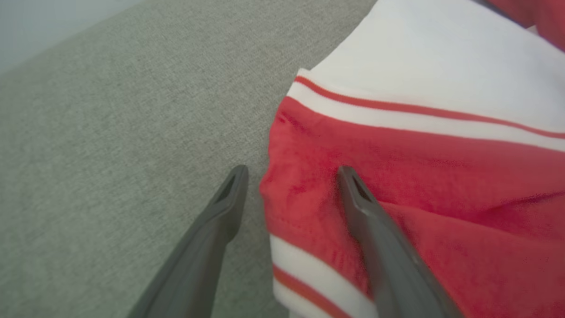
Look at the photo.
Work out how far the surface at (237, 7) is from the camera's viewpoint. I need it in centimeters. 15.5
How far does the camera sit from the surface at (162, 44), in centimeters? 13.7
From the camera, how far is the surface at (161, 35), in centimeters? 14.2
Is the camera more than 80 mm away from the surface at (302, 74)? yep
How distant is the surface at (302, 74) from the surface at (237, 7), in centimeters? 8.4
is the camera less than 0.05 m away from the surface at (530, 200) nope
